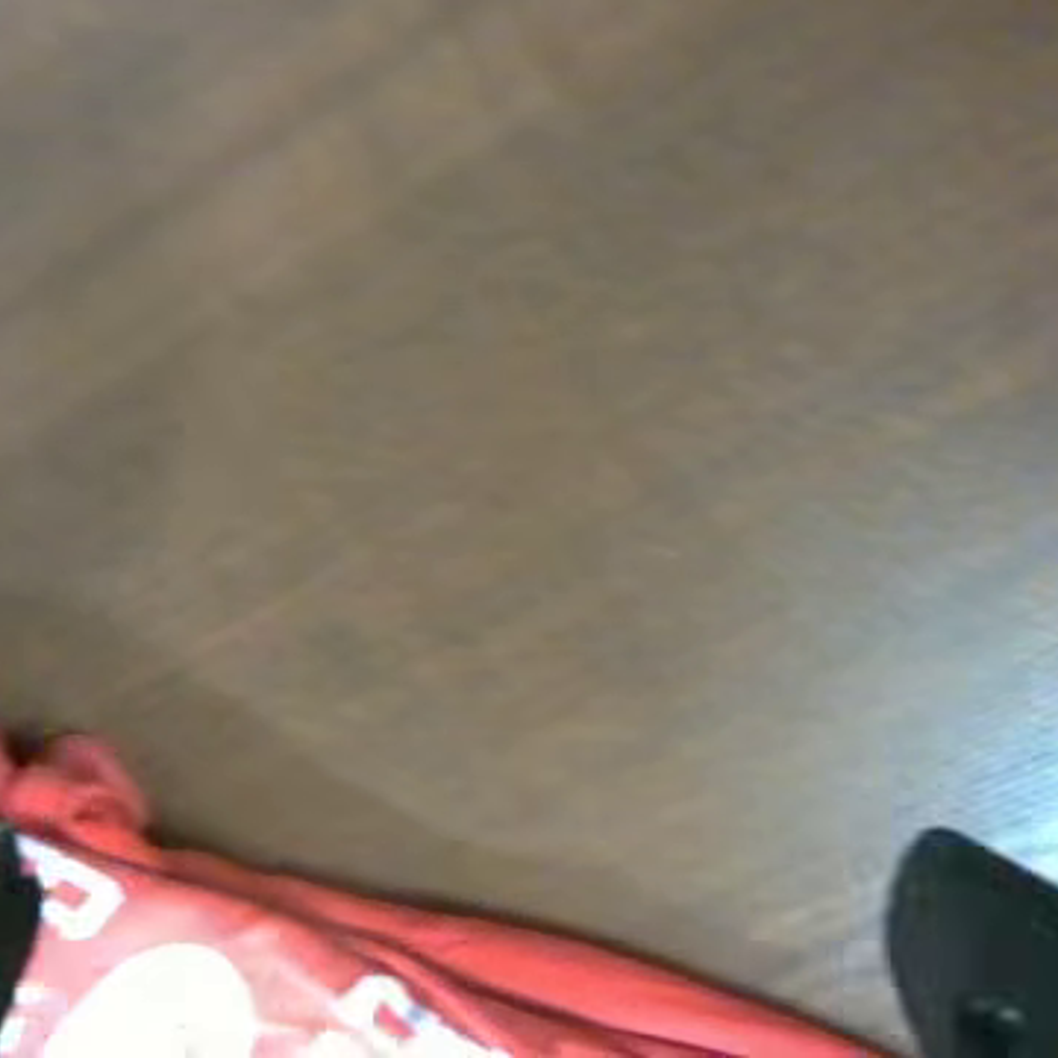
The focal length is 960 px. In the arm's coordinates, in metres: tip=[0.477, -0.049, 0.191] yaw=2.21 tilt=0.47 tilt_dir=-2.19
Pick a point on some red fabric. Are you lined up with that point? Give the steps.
Red fabric: pixel (295, 968)
Where the gripper would land: (564, 655)
Offset right in the image ~ -0.076 m
Offset up in the image ~ -0.091 m
Image right, in the arm's axes = (cos(yaw), sin(yaw)) = (cos(2.21), sin(2.21)) = (-0.597, 0.803)
Image up, in the arm's axes = (-sin(yaw), cos(yaw)) = (-0.803, -0.597)
Move = offset right * image right + offset up * image up = -0.076 * (-0.597, 0.803) + (-0.091) * (-0.803, -0.597) = (0.118, -0.007) m
New position = tip + move = (0.477, -0.049) + (0.118, -0.007) = (0.595, -0.056) m
Distance to move = sqrt(0.118**2 + (-0.007)**2) = 0.118 m
Lined up (within 0.02 m)? 0.118 >= 0.02, so no
